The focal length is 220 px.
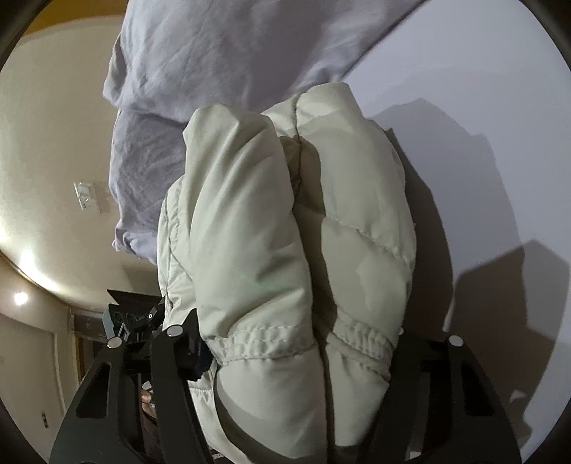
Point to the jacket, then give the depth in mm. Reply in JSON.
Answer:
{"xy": [250, 214], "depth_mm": 66}

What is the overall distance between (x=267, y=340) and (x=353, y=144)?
0.07 meters

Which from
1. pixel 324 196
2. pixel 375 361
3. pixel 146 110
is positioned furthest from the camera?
pixel 146 110

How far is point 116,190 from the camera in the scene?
0.33 m

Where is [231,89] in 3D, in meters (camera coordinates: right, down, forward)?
(-0.061, -0.168, 0.210)

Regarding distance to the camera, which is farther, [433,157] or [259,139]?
[433,157]

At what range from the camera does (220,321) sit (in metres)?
0.07

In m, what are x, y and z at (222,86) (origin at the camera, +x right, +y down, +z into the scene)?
(-0.071, -0.171, 0.206)

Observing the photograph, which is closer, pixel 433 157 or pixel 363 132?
pixel 363 132

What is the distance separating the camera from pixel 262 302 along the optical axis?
0.208ft

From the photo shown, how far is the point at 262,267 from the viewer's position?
6.4 cm

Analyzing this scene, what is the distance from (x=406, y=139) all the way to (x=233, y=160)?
0.397ft

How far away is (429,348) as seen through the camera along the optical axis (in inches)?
2.39

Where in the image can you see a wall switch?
(85, 195)

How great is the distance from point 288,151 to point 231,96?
19.7 cm

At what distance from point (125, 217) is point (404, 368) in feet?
1.74

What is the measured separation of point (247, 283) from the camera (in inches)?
2.49

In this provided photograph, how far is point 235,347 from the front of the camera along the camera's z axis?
2.42 inches

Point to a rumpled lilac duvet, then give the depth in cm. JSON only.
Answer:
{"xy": [214, 54], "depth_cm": 16.3}

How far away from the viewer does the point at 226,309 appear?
0.211 feet
